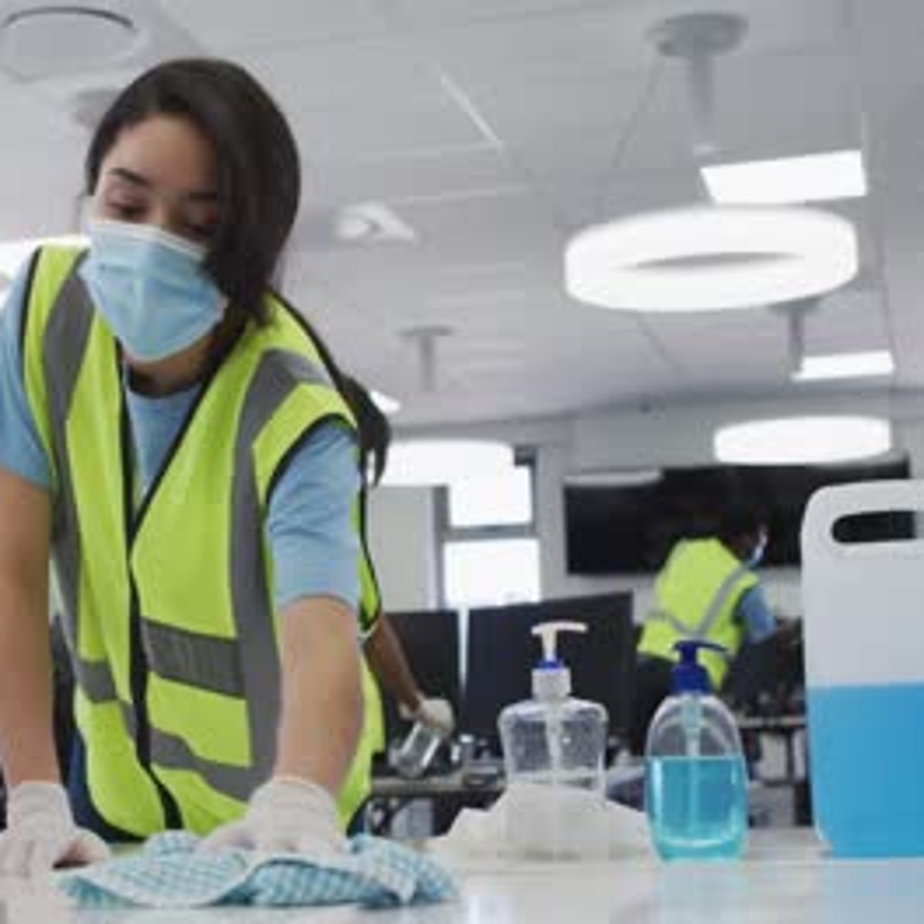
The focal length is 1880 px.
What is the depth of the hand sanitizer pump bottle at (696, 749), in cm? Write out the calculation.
Edges: (697, 640), (696, 859)
Real size ≈ 14.2 cm
Apparent size = √((697 - 696)² + (859 - 640)²) = 219 px
Depth = focal length × real size / apparent size = 1880 × 14.2 / 219 = 121.9 cm
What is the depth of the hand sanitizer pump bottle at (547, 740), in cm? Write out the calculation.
Edges: (551, 621), (554, 857)
Real size ≈ 17.4 cm
Apparent size = √((554 - 551)² + (857 - 621)²) = 236 px
Depth = focal length × real size / apparent size = 1880 × 17.4 / 236 = 138.6 cm
